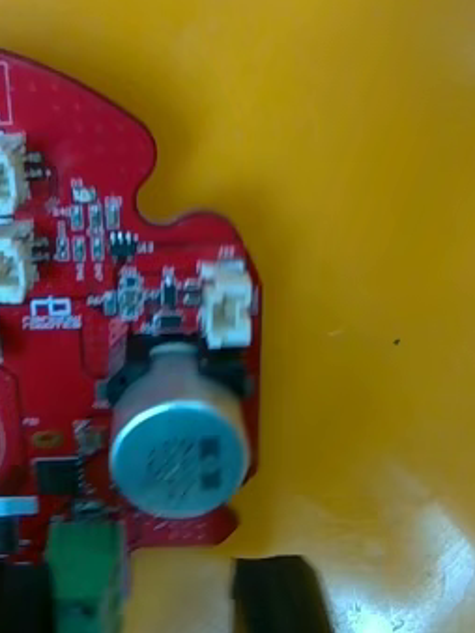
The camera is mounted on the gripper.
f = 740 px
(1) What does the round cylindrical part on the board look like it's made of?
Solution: It looks like it has a silver metal casing.
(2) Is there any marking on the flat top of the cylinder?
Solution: Yes, it has dark printed markings, including a blocky dark patch on the right side, but they are too blurry to read.
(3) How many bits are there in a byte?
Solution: Eight bits
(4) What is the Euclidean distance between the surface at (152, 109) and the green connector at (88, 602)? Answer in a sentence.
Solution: The real-world distance between the surface at (152, 109) and the green connector at (88, 602) is approximately 66 mm.
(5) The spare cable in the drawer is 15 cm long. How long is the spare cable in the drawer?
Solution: 15 cm
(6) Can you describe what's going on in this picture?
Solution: A red circuit board with a curved outline lies on a shiny yellow-orange surface. It carries a silver cylindrical part, several white connectors, many tiny electronic components and a green block near the bottom. Dark shapes, perhaps gripper fingers, show at the bottom edge, and light reflects off the surface at the lower right.
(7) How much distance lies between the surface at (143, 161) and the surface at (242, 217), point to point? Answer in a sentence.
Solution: The direct distance between the surface at (143, 161) and the surface at (242, 217) works out to 20 mm.
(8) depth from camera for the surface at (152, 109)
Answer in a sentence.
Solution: Relative to the camera, the surface at (152, 109) sits at a depth of 97 mm.
